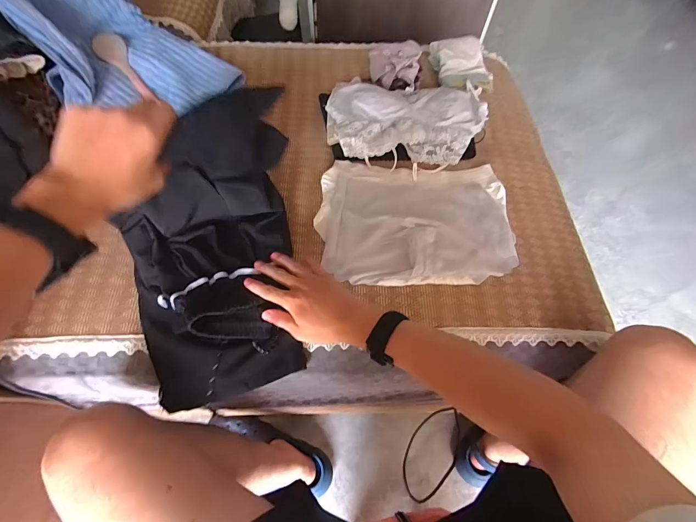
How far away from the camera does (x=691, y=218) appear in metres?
1.206

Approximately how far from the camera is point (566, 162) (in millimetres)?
1257

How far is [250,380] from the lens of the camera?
48.0 cm

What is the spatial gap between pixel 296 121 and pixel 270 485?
2.289ft

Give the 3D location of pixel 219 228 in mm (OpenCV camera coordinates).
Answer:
(-210, -53, 563)

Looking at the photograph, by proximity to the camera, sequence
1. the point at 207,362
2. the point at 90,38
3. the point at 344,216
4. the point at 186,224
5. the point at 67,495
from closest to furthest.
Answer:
the point at 67,495
the point at 207,362
the point at 186,224
the point at 344,216
the point at 90,38

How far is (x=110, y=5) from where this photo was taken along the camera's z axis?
2.520 feet

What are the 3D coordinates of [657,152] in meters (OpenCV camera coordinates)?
(1.245, -0.436, 1.381)

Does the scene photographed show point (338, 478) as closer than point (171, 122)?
No

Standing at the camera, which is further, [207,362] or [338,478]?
[338,478]

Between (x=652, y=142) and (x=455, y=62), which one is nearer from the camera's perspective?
(x=455, y=62)

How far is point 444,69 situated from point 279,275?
2.028 feet

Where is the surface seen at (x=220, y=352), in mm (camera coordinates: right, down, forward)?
(-179, 129, 483)

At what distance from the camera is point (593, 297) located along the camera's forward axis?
0.580 meters

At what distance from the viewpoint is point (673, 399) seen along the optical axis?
382 mm

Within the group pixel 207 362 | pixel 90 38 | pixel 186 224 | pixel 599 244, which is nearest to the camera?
pixel 207 362

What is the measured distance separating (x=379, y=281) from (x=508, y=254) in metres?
0.225

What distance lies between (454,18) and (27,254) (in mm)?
1414

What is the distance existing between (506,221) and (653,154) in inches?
49.97

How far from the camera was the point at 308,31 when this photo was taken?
1242mm

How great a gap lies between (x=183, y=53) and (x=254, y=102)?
20.43 inches

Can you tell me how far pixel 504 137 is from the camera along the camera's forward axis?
0.742m

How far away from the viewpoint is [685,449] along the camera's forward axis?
361 millimetres
